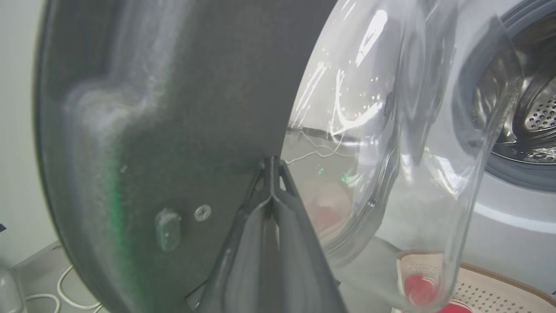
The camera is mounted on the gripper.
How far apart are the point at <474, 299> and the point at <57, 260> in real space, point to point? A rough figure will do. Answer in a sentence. That's roughly 1.31 meters.
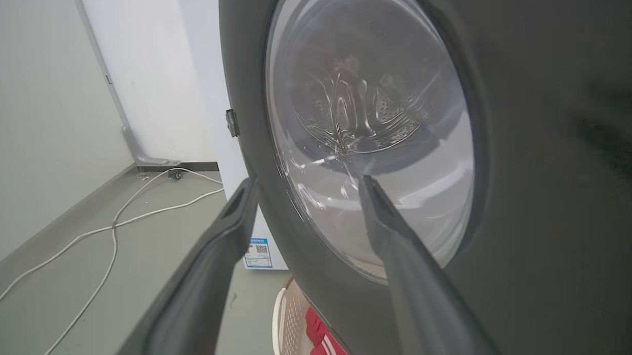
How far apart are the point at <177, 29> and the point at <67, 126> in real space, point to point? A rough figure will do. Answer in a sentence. That's roughly 0.53 meters.
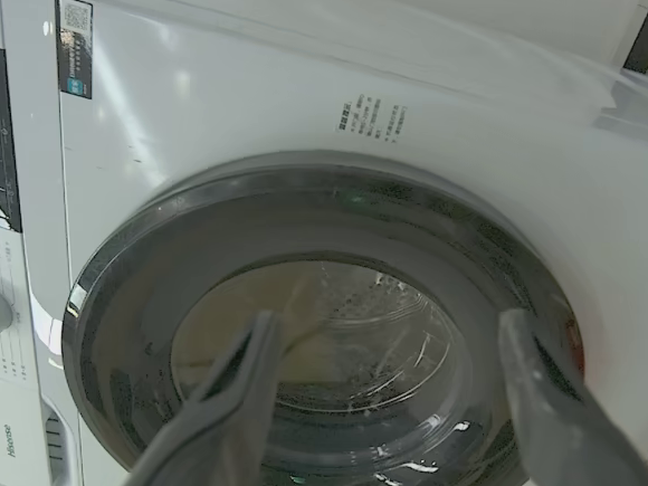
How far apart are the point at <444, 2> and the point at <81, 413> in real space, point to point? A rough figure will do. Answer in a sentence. That's roughly 0.81 meters.
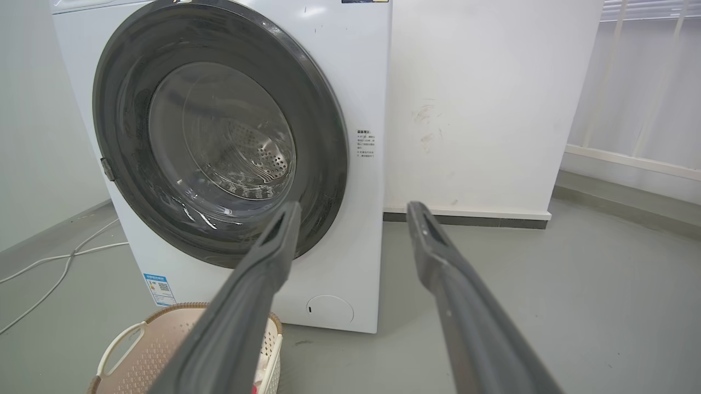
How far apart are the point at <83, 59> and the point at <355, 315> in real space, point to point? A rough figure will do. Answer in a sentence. That's roughly 0.75 meters.
